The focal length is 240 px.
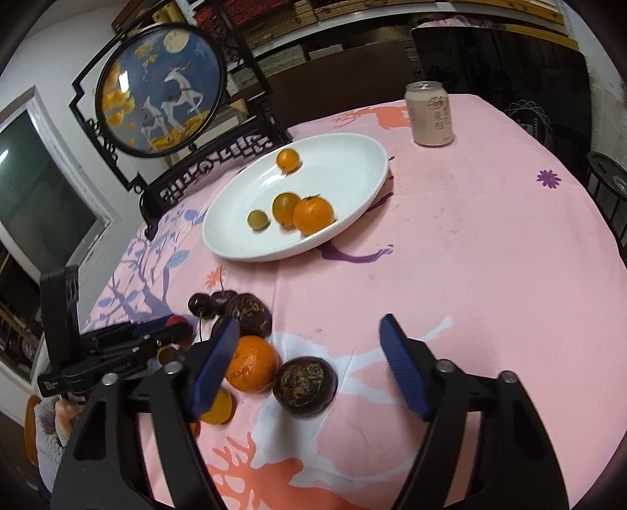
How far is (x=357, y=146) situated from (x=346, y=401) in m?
0.31

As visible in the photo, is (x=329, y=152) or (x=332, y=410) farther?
(x=329, y=152)

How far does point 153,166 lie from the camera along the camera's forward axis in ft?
4.05

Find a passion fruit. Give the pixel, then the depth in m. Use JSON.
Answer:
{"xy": [304, 386], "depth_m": 0.136}

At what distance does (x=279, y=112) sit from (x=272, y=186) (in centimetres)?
91.8

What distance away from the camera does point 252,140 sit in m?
0.46

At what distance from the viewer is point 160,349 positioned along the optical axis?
19.5cm

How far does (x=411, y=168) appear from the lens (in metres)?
0.27

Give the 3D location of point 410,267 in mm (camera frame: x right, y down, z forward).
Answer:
(82, 9, 187)

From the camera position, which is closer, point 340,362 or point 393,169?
point 340,362

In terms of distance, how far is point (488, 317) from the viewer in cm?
13.2

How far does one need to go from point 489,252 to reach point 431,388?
15.3 cm

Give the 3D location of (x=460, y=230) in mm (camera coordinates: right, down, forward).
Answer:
(135, -23, 185)

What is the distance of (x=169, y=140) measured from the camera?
40.6 cm

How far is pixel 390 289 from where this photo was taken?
18.3cm

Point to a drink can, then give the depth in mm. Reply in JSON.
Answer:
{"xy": [428, 114], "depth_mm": 252}

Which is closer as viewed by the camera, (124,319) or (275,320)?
(275,320)

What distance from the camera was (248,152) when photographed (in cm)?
47.7

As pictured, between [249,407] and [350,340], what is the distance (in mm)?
97
